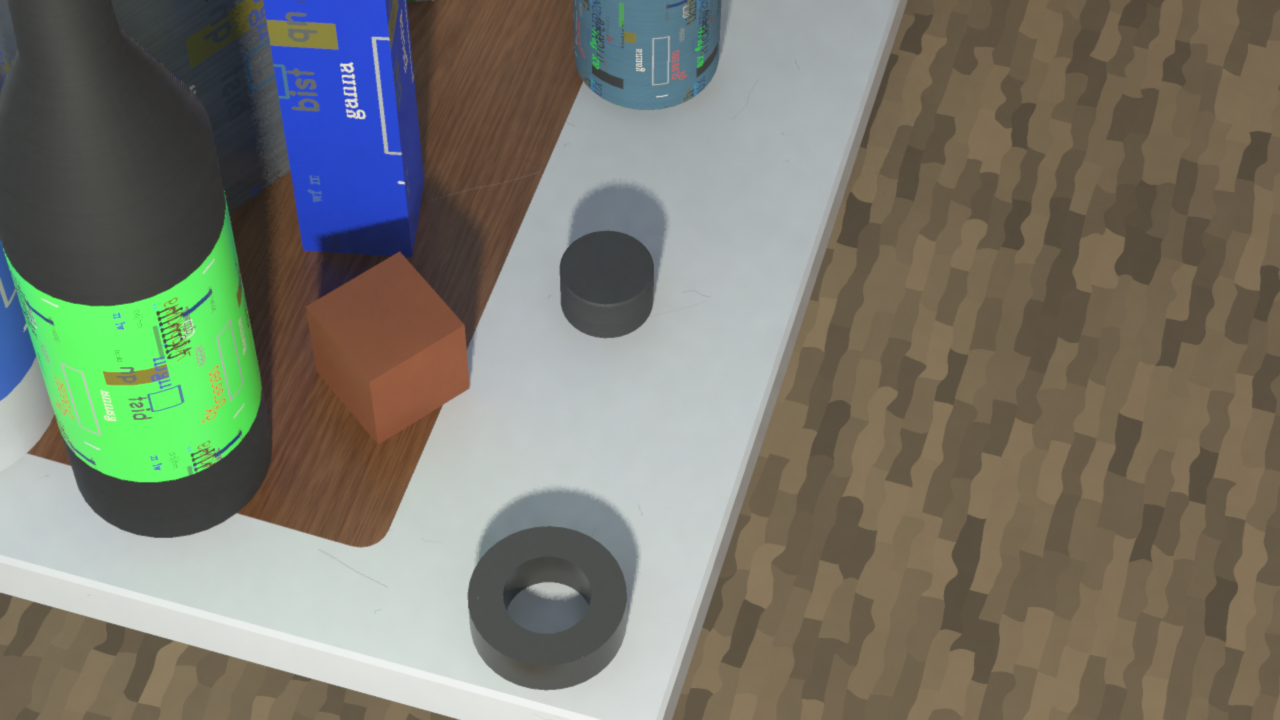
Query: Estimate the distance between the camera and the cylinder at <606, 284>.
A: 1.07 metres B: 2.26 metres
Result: A
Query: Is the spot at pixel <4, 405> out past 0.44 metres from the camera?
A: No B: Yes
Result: B
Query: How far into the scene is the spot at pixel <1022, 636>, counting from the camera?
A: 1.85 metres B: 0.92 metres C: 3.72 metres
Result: A
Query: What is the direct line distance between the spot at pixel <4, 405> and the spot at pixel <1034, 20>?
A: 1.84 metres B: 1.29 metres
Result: B
